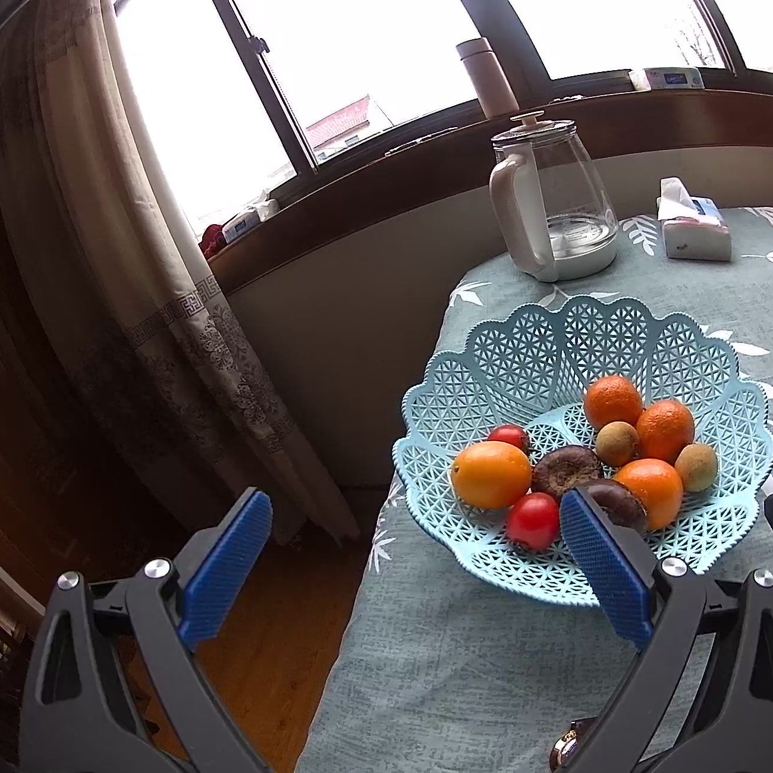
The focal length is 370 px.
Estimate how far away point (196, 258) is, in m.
0.704
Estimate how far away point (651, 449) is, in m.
0.168
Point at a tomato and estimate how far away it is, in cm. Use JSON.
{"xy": [533, 516], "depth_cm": 16.0}
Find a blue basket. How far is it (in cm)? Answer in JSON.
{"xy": [523, 368], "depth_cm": 26.2}
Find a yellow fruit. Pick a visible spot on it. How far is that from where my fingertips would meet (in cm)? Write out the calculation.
Where the fingertips would meet: at (411, 484), depth ≈ 13.1 cm
Yellow fruit: at (490, 473), depth ≈ 18.0 cm
Ahead = object depth - fingertip depth = 18.0 - 13.1 = 4.9 cm
Right of the fingertips ≈ 4.0 cm
Down from the fingertips ≈ 0.8 cm
Straight-line distance = √(ahead² + right² + down²) = √(4.9² + 4.0² + 0.8²) = 6.4 cm
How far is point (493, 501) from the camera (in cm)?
18.0
